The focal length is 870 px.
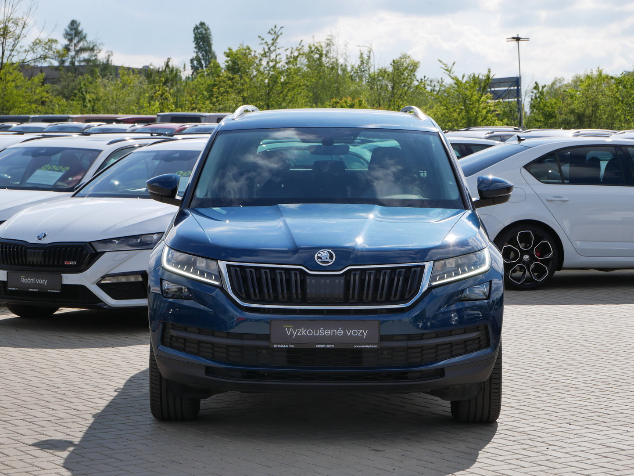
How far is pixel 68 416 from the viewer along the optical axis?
506 cm

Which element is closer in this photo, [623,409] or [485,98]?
[623,409]

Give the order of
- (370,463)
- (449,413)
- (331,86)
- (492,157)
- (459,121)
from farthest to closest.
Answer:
(331,86)
(459,121)
(492,157)
(449,413)
(370,463)

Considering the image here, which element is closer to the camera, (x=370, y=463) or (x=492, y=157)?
(x=370, y=463)

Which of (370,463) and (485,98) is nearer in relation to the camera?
(370,463)

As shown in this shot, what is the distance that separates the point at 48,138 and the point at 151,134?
5.38 ft

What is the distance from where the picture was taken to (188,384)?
445 centimetres

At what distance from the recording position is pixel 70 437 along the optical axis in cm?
463

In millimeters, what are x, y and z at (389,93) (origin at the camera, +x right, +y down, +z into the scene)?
(4768, -9492, 57500)

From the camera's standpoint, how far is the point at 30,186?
10.3 metres

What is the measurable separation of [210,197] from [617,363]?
337cm

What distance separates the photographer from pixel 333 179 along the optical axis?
5316 mm

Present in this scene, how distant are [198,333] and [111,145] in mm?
6788

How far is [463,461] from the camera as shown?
423 cm

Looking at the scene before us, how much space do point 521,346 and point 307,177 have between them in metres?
2.77

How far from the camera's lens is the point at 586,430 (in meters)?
4.82

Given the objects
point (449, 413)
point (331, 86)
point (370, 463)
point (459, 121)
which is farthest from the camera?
point (331, 86)

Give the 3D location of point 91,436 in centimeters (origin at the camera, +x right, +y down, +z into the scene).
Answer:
(-120, 106, 465)

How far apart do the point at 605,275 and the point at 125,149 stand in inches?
259

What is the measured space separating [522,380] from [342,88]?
6576cm

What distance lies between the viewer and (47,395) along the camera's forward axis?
554 centimetres

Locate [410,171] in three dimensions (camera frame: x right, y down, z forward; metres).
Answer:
(0.58, -0.41, 5.40)

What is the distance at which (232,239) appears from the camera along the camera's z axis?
4449mm
